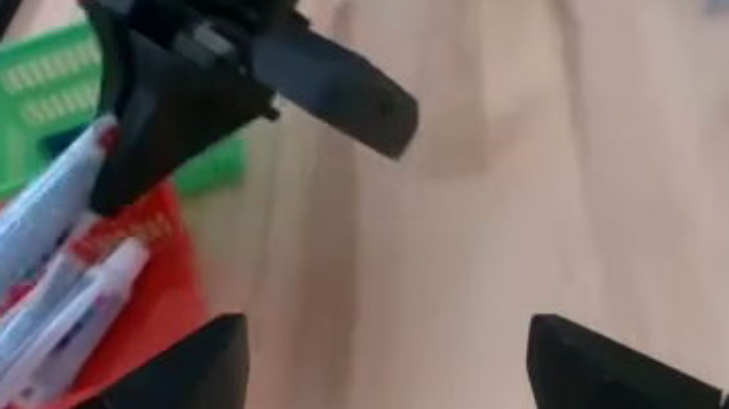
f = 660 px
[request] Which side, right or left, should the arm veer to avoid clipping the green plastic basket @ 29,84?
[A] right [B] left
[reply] A
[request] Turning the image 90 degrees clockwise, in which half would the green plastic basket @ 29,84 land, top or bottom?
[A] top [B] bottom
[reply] A
